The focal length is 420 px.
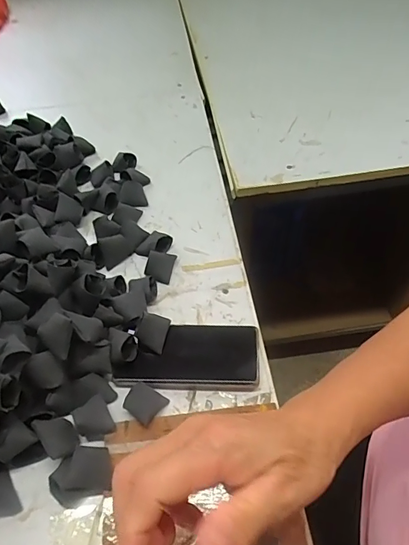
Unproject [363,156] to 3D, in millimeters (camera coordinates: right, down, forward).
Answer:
(367, -268, 979)

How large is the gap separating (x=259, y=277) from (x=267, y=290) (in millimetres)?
49

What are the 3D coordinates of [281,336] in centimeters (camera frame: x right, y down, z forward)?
(21.0, 17.6, 116.1)

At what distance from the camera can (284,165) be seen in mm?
671

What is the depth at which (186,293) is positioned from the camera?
0.544m

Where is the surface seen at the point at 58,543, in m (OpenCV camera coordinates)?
(-0.132, 0.245, 0.388)

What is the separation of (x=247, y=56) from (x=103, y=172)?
1.007 ft

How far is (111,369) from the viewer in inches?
18.38

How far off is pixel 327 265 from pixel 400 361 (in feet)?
2.491

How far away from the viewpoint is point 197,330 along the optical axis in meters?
0.503

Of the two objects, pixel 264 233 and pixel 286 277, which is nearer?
pixel 264 233

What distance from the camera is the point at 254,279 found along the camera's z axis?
107.9cm

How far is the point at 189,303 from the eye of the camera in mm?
535

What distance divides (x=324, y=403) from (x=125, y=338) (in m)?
0.272

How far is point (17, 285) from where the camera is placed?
46.0 cm

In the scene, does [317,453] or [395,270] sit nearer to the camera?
[317,453]

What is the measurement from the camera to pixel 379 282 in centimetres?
106.3

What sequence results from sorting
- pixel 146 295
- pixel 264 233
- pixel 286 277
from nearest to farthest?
pixel 146 295
pixel 264 233
pixel 286 277

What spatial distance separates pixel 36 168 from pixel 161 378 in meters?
0.396

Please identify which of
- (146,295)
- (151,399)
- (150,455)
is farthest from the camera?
(146,295)

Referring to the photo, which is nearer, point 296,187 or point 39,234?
point 39,234

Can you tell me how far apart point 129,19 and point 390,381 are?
3.363 feet

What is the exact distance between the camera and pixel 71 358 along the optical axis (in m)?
0.450
